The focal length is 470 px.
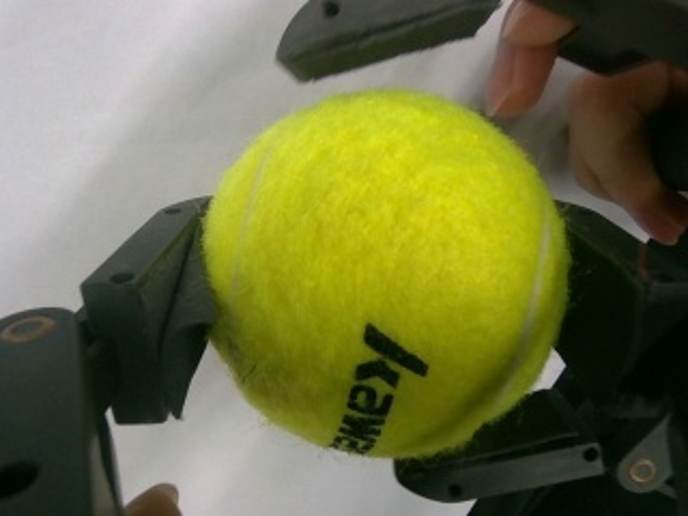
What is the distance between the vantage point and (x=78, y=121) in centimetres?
13.4

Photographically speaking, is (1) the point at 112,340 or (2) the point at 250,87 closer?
(1) the point at 112,340

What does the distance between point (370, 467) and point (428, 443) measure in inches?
4.71

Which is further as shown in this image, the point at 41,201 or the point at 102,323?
the point at 41,201

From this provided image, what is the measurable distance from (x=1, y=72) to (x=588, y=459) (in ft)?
0.56

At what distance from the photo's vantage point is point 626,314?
69 millimetres

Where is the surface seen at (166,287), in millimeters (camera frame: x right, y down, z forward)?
(-29, 5, 77)

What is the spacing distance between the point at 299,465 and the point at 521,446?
0.11 meters

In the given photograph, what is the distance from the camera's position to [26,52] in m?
0.13

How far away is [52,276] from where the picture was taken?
140mm

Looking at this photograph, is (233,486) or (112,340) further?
(233,486)

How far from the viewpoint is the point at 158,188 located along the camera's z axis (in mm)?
143

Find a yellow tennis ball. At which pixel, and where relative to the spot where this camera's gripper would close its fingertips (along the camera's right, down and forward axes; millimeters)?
(385, 267), offset (-2, 6, -50)

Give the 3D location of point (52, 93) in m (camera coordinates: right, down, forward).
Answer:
(-0.081, -0.046, 0.131)

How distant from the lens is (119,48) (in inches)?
5.26

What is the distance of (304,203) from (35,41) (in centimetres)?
11.6

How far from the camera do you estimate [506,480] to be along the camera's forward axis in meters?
0.09

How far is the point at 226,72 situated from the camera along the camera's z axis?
14.2 centimetres
